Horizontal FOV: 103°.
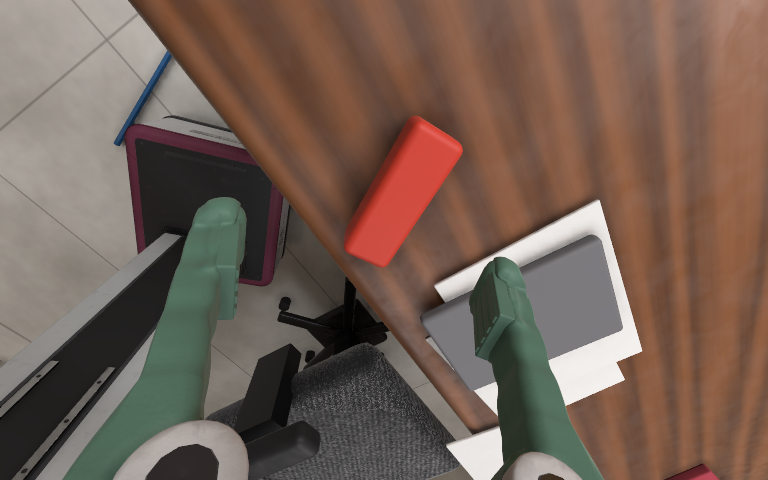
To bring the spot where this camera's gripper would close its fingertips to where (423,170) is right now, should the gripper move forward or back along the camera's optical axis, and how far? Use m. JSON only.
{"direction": "forward", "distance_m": 0.128}

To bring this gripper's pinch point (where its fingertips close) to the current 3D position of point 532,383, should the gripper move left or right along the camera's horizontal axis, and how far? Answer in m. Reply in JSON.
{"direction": "right", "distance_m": 0.047}

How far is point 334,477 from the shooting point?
0.92m

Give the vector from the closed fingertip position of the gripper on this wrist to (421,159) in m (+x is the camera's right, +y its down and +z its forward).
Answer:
(0.038, -0.075, 0.123)

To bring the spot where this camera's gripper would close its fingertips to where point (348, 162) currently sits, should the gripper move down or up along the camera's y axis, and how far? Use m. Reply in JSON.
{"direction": "up", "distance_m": 0.083}

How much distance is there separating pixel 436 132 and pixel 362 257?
5.20 inches

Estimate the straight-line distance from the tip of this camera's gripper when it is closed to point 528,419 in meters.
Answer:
0.08

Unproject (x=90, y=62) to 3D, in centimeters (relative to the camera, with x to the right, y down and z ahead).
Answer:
(-82.4, -49.8, 86.7)

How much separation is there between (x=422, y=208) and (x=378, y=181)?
0.05 metres

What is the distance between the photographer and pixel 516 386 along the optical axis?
8.6 cm

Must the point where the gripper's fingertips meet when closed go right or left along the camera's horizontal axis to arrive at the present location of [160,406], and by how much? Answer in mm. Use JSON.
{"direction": "left", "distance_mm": 33}

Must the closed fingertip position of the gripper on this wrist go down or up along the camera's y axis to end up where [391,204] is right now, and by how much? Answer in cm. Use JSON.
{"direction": "up", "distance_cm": 3.9}

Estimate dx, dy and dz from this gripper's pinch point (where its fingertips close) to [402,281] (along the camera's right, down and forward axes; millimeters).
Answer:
(29, 43, 237)

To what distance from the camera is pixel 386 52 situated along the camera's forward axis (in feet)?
0.85

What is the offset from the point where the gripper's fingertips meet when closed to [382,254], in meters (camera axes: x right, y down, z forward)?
(0.005, 0.007, 0.165)

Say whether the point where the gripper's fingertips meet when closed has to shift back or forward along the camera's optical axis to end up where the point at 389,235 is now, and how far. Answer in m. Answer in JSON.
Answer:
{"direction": "forward", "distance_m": 0.155}

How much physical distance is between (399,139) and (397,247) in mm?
99

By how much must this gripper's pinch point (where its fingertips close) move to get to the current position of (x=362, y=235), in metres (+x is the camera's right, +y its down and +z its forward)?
(-0.013, -0.012, 0.153)

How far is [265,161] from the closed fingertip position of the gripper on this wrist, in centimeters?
21.0

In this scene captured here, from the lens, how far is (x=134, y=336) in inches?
22.00
